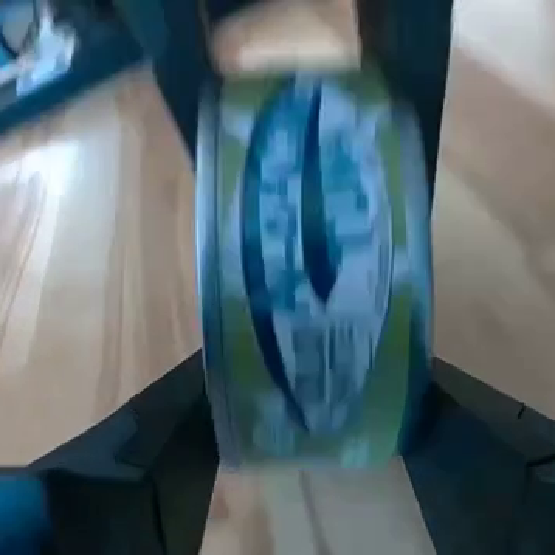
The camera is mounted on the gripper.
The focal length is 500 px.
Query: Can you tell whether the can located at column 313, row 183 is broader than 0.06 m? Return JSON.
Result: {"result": false}
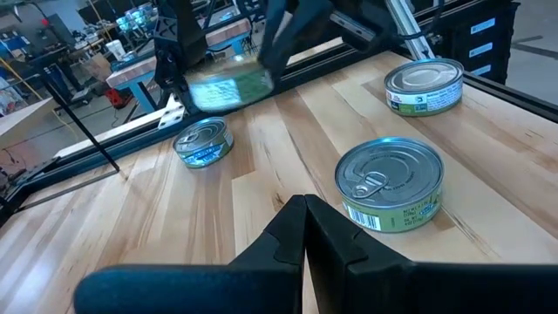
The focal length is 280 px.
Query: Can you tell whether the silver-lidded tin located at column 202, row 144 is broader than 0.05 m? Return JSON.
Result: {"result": true}
